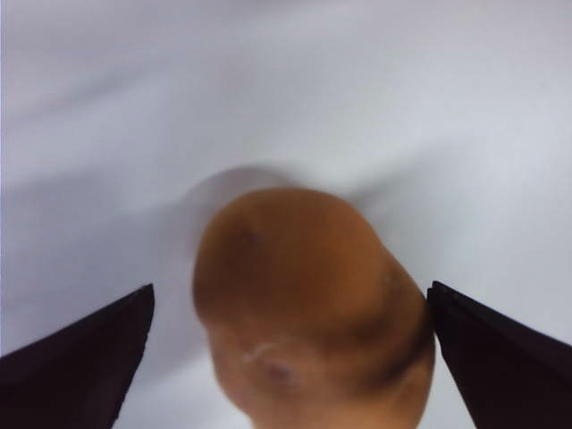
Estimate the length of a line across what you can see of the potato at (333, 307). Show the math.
Real size ≈ 6.6 cm
Edges: (195, 307), (425, 307)
Apparent size = 425 - 195 = 230 px
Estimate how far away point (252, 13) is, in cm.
15.6
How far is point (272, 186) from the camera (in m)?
0.159
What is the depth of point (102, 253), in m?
0.149
